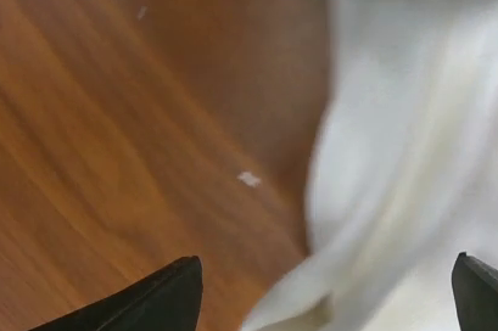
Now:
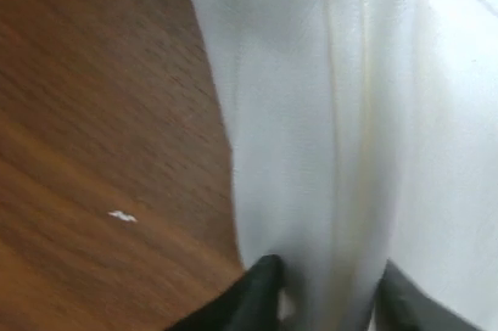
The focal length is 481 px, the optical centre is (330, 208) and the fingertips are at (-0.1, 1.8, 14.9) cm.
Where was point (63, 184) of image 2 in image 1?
[210, 143]
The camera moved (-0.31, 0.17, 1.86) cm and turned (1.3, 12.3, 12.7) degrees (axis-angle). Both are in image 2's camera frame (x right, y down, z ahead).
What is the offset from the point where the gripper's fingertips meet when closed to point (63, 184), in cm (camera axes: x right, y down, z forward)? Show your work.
Same point in image 1: (210, 143)
Lens distortion: small, but the point shifts too little to triangulate reliably
Depth ≈ 15.9 cm
Right of the camera = (x − centre x) × depth ÷ focal length = (63 − 330) × 15.9 ÷ 481 = -8.8 cm
Down from the camera = (y − centre y) × depth ÷ focal length = (184 − 208) × 15.9 ÷ 481 = -0.8 cm
Offset = (right, down, depth) − fingertips = (-8.8, -0.8, 15.9) − (-0.1, 1.8, 14.9) = (-8.7, -2.6, 1.0) cm
Between the fingers? no
